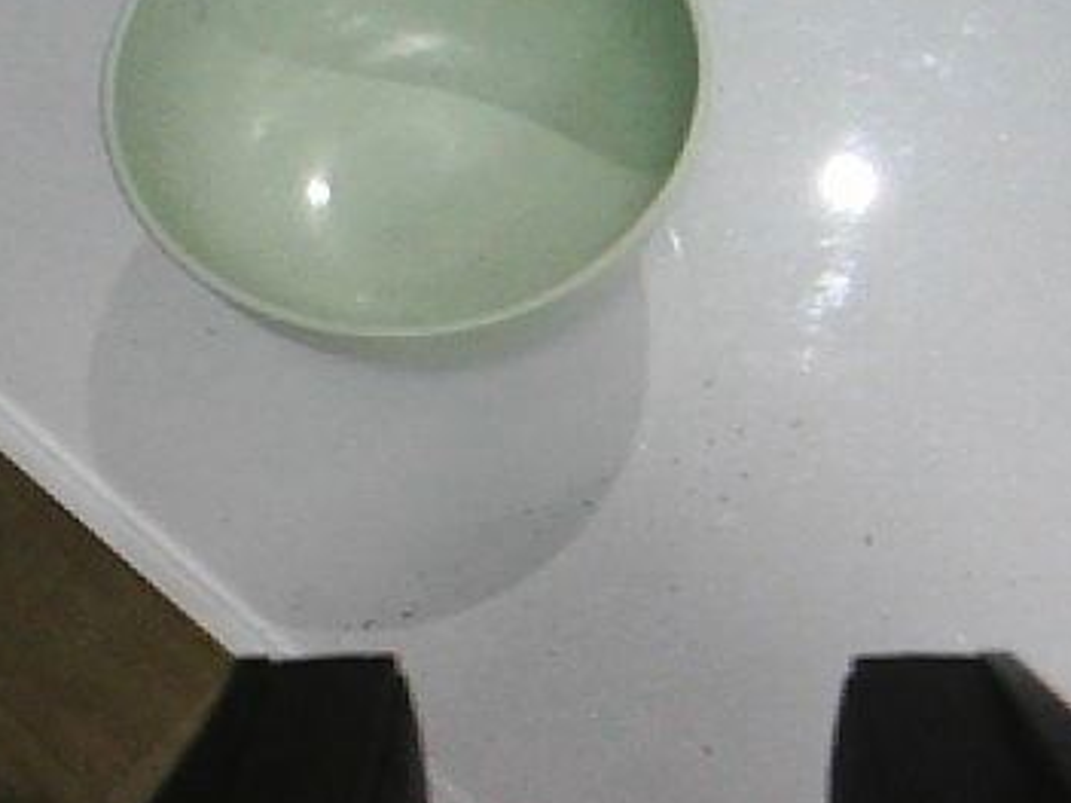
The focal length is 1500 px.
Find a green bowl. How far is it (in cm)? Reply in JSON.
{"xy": [401, 77], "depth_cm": 39.8}
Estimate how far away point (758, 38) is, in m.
0.410
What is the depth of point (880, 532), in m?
0.349
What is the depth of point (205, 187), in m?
0.356
